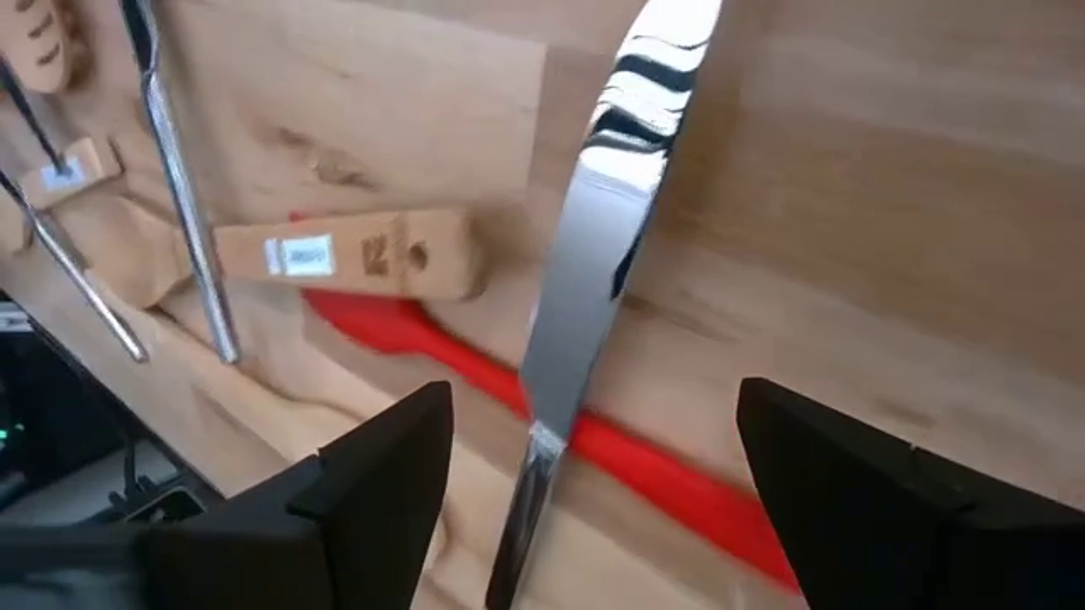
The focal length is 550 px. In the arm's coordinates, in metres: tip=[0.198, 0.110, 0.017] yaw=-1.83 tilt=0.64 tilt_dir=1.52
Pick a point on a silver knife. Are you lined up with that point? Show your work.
Silver knife: at (577, 290)
Where the gripper would land if lowered straight down: (674, 334)
Gap right in the picture: about -0.020 m
Gap up in the picture: about 0.010 m
Picture right, in the arm's axes = (cos(yaw), sin(yaw)) = (cos(-1.83), sin(-1.83)) = (-0.256, -0.967)
Picture up, in the arm's axes = (-sin(yaw), cos(yaw)) = (0.967, -0.256)
Move = gap right * picture right + gap up * picture up = -0.020 * (-0.256, -0.967) + 0.010 * (0.967, -0.256) = (0.015, 0.017) m
New position = tip + move = (0.198, 0.110) + (0.015, 0.017) = (0.213, 0.127) m
Distance to move = sqrt(0.015^2 + 0.017^2) = 0.023 m
Lined up (within 0.02 m)? 0.023 >= 0.02, so no
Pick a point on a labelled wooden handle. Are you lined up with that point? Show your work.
Labelled wooden handle: at (355, 255)
Where the gripper would land if lowered straight down: (674, 334)
Gap right in the picture: about -0.096 m
Gap up in the picture: about 0.003 m
Picture right, in the arm's axes = (cos(yaw), sin(yaw)) = (cos(-1.83), sin(-1.83)) = (-0.256, -0.967)
Picture up, in the arm's axes = (-sin(yaw), cos(yaw)) = (0.967, -0.256)
Move = gap right * picture right + gap up * picture up = -0.096 * (-0.256, -0.967) + 0.003 * (0.967, -0.256) = (0.027, 0.092) m
New position = tip + move = (0.198, 0.110) + (0.027, 0.092) = (0.225, 0.202) m
Distance to move = sqrt(0.027^2 + 0.092^2) = 0.096 m
Lined up (within 0.02 m)? 0.096 >= 0.02, so no
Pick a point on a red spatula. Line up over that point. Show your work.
Red spatula: at (660, 475)
Where the gripper would land if lowered straight down: (674, 334)
Gap right in the picture: about 0.003 m
Gap up in the picture: about -0.041 m
Picture right, in the arm's axes = (cos(yaw), sin(yaw)) = (cos(-1.83), sin(-1.83)) = (-0.256, -0.967)
Picture up, in the arm's axes = (-sin(yaw), cos(yaw)) = (0.967, -0.256)
Move = gap right * picture right + gap up * picture up = 0.003 * (-0.256, -0.967) + (-0.041) * (0.967, -0.256) = (-0.040, 0.008) m
New position = tip + move = (0.198, 0.110) + (-0.040, 0.008) = (0.158, 0.118) m
Distance to move = sqrt((-0.040)^2 + 0.008^2) = 0.041 m
Lined up before the move (within 0.02 m)? 0.041 >= 0.02, so no
